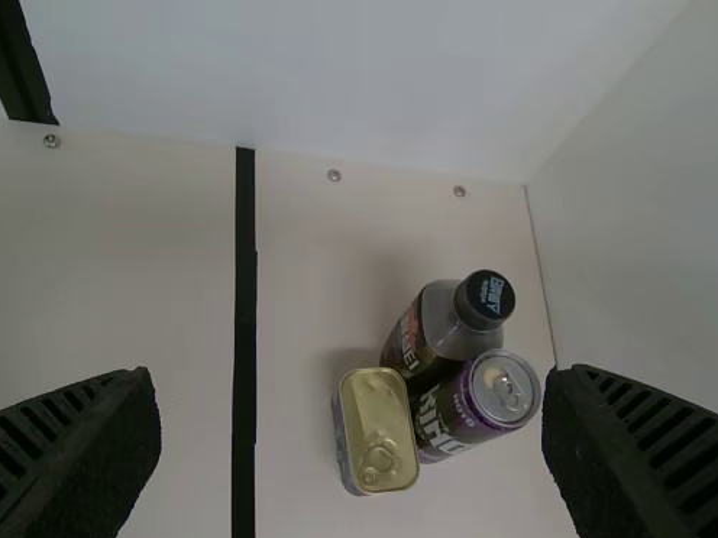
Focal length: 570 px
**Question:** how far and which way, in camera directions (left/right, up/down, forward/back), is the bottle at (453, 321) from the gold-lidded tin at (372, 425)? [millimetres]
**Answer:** 59 mm right, 80 mm up, 48 mm back

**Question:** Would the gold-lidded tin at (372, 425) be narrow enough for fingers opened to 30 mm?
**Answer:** No

